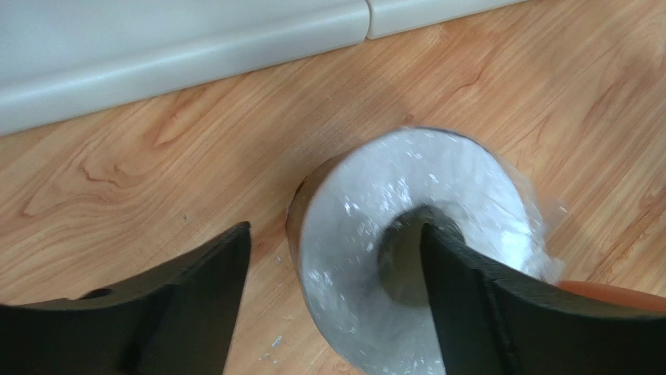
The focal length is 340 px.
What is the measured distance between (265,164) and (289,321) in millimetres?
105

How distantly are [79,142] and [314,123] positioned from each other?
0.473 ft

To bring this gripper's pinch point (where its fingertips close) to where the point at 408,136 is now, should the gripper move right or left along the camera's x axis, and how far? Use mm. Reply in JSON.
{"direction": "right", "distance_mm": 28}

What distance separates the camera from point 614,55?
273mm

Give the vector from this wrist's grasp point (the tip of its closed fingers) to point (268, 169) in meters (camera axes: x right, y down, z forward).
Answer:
(-0.045, -0.033, 0.074)

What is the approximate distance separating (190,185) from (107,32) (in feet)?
0.309

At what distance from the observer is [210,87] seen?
217 millimetres

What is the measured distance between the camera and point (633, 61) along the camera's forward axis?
0.276 meters

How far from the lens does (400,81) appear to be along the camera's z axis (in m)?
0.240

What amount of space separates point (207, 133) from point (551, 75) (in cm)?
26.1

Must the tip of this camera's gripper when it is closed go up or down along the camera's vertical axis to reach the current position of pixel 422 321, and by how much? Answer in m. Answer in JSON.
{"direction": "down", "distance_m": 0.033}

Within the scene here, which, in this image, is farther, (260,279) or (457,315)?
(260,279)

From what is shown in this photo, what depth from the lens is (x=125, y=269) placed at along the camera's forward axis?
20.7 centimetres

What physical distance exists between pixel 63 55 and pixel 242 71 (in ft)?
0.304

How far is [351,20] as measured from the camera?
0.680ft

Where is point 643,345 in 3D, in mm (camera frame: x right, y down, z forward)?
(42, 21, 46)

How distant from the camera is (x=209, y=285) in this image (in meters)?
0.097

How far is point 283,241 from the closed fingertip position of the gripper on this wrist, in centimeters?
8.4

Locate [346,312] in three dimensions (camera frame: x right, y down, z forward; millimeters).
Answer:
(3, 46, 127)

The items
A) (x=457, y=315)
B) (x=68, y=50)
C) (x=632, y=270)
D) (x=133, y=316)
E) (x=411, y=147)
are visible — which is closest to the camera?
(x=133, y=316)

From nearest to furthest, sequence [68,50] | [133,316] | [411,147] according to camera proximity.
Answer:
[133,316]
[411,147]
[68,50]

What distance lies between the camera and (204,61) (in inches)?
7.67

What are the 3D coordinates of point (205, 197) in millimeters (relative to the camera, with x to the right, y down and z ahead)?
(-85, 4, 216)

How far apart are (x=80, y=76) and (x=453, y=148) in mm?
194

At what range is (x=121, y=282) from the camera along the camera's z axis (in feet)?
0.262

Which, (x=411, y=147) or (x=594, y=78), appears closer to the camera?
(x=411, y=147)
